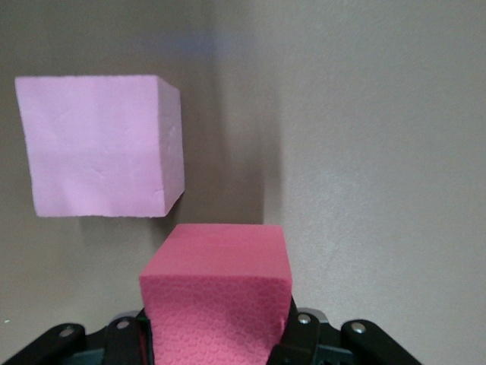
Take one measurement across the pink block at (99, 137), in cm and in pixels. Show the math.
Actual size ≈ 6.2 cm
Endpoints: (99, 76), (100, 215)
Size in the image = √((100 − 99)² + (215 − 76)²) = 139 px
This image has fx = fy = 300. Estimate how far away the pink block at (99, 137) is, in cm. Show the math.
Depth = focal length × actual size ÷ size in the image = 300 × 6.2 ÷ 139 = 13.4 cm
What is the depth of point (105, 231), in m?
0.20
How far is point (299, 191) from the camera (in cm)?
19.3
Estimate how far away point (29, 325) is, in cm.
22.0
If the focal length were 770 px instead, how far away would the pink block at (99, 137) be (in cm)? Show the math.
Depth = focal length × actual size ÷ size in the image = 770 × 6.2 ÷ 139 = 34.3 cm
